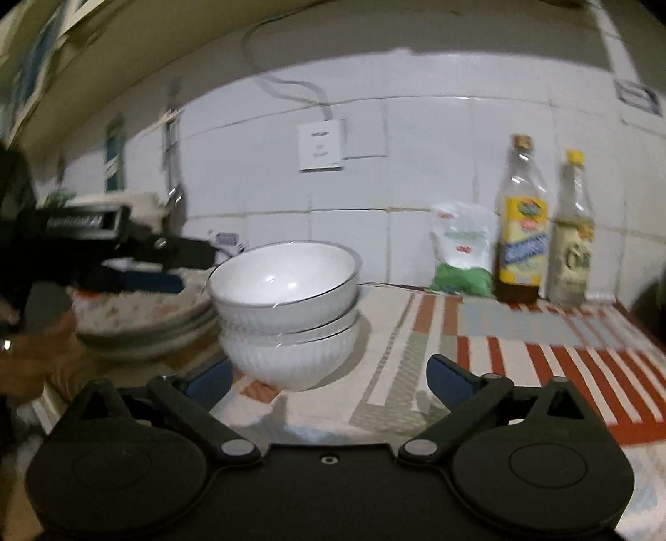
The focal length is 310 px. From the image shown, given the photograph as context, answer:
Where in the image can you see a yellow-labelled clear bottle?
[520, 225]

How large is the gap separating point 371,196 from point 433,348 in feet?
1.045

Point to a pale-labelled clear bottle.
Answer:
(572, 233)

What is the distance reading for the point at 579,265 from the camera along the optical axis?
355mm

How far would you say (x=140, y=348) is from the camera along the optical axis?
258mm

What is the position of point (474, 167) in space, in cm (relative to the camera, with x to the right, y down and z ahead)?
(24.3, -20.2, 44.6)

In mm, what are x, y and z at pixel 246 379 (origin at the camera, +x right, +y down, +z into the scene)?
(-74, 82, 266)

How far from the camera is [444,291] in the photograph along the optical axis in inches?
18.81

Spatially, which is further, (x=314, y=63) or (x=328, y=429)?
(x=314, y=63)

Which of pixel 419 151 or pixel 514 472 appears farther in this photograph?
pixel 419 151

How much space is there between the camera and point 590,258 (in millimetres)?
351

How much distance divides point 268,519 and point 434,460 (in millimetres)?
33

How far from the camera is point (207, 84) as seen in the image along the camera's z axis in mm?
579

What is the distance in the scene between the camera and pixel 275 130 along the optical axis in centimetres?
55.7

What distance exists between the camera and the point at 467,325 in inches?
14.04

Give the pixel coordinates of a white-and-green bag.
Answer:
[460,250]

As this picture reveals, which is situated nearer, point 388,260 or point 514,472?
point 514,472

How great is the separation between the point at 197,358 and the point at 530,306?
18.23 inches

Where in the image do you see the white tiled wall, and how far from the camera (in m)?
[416,175], 0.488 m

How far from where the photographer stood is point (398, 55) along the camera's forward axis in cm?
42.7

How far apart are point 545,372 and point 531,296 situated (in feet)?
0.699
